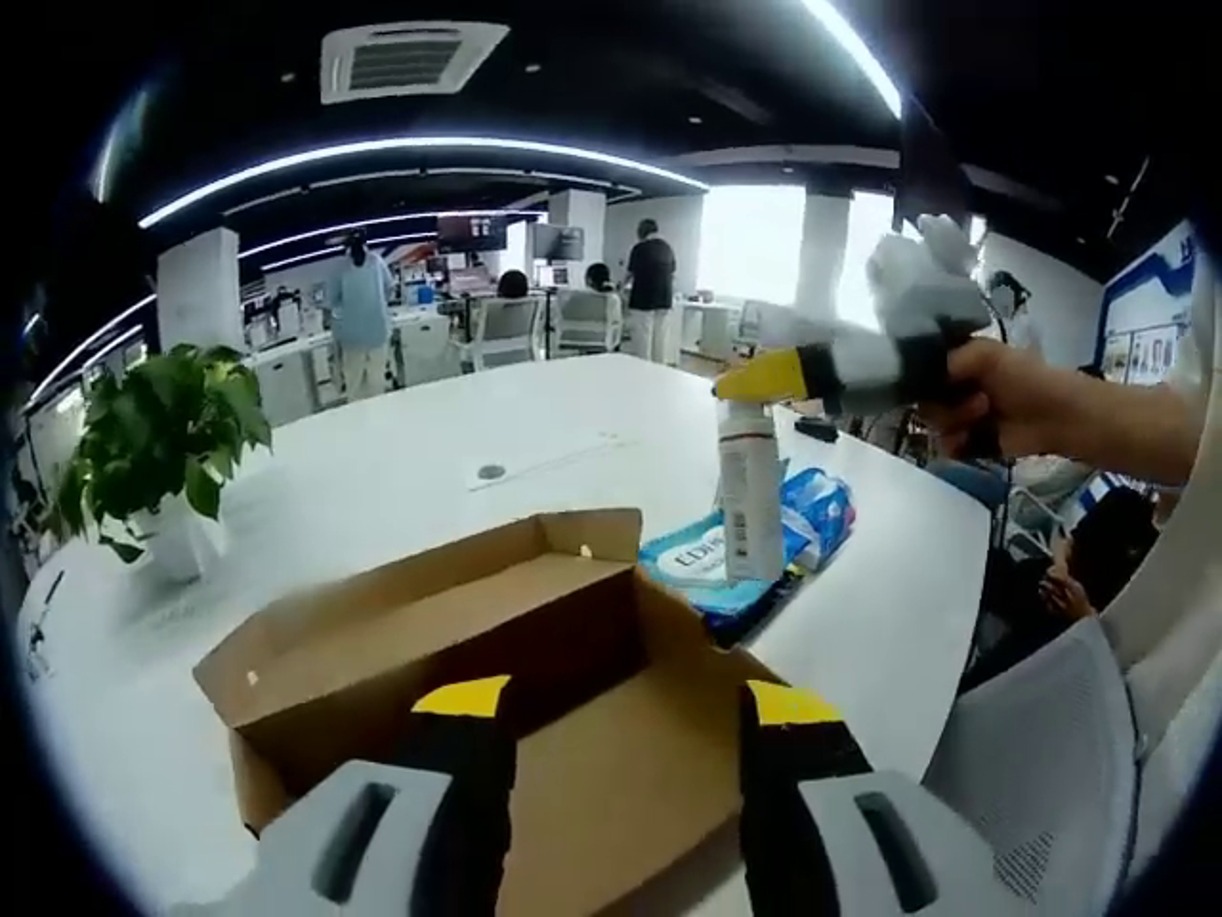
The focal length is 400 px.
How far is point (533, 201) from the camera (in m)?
4.864
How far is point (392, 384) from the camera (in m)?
2.570
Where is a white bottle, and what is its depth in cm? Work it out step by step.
Pixel: (745, 434)
Edges: (723, 493), (778, 490)
Size in the image = √((778 − 723)² + (493 − 490)²) = 55 px
Physical size ≈ 3.1 cm
Depth = focal length × physical size ÷ size in the image = 400 × 3.1 ÷ 55 = 22.5 cm
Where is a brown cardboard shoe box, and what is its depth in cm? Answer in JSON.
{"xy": [625, 707], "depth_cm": 25.9}
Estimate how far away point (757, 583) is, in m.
0.322
